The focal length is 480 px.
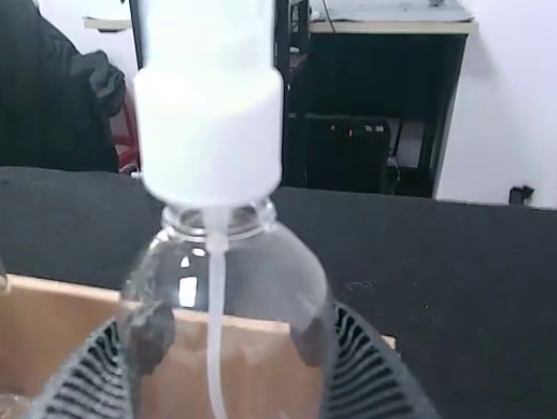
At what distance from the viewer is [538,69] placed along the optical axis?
1.48 m

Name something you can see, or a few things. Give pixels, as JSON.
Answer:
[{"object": "capped bottle", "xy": [227, 279]}]

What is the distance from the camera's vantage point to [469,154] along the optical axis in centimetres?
164.4

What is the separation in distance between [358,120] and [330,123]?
0.09 m

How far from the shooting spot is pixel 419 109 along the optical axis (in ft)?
5.47

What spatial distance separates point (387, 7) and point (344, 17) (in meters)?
0.20

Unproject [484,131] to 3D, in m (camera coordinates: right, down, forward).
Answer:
(0.669, -0.251, 1.599)

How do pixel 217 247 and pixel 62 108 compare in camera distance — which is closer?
pixel 217 247

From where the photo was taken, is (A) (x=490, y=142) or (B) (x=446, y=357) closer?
(B) (x=446, y=357)

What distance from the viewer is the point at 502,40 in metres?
1.48

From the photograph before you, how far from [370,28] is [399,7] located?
0.25 metres

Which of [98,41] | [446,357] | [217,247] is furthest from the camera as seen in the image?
[98,41]

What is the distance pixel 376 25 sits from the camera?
1343 mm

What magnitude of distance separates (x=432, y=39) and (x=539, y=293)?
1473 mm

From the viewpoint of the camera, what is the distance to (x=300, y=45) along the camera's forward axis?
48.29 inches

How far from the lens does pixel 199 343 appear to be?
93 millimetres

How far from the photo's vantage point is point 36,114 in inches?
31.10

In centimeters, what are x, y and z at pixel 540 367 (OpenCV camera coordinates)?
(9.9, 6.0, 18.4)
